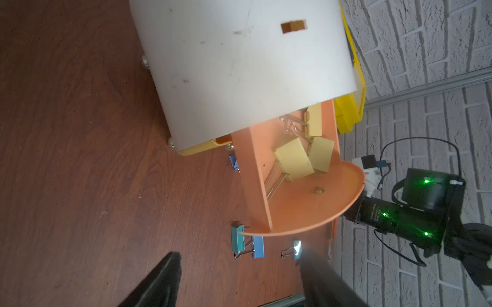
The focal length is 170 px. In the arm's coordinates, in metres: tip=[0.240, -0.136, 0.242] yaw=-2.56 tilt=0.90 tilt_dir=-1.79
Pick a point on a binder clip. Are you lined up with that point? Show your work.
Binder clip: pixel (257, 243)
Spot straight below the gripper: (142, 204)
Error right in the image ≈ 0.243 m
Error up in the image ≈ -0.108 m
Image right, in the arm's axes = (cos(yaw), sin(yaw)) = (cos(-2.56), sin(-2.56)) = (-0.836, -0.549)
Image up, in the arm's axes = (-sin(yaw), cos(yaw)) = (0.549, -0.836)
Move = error right · image right + error up · image up = 0.243 · (-0.836, -0.549) + (-0.108) · (0.549, -0.836) = (-0.262, -0.043) m
Goal = tip + move = (0.240, -0.136) + (-0.262, -0.043) = (-0.022, -0.179) m
Distance to move = √((-0.262)² + (-0.043)²) = 0.266 m
Lined up (within 0.02 m)? 0.266 ≥ 0.02, so no
